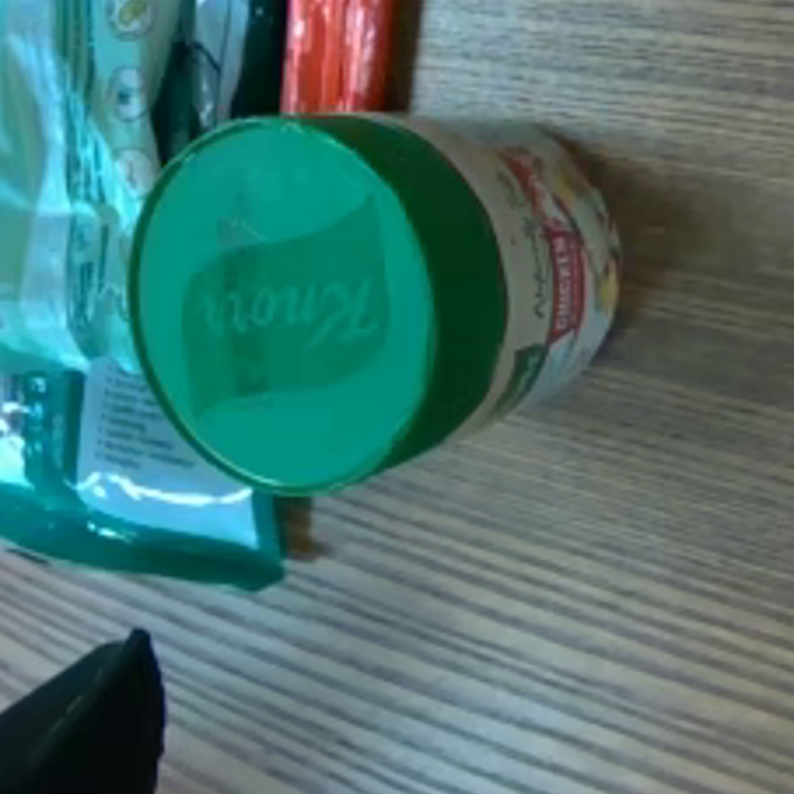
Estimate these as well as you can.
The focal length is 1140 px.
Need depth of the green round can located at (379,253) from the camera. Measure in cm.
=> It's roughly 18.3 cm from the lens.
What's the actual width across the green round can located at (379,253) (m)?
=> 0.060 m, roughly.
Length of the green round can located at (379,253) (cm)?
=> Best guess, 9.6 cm.
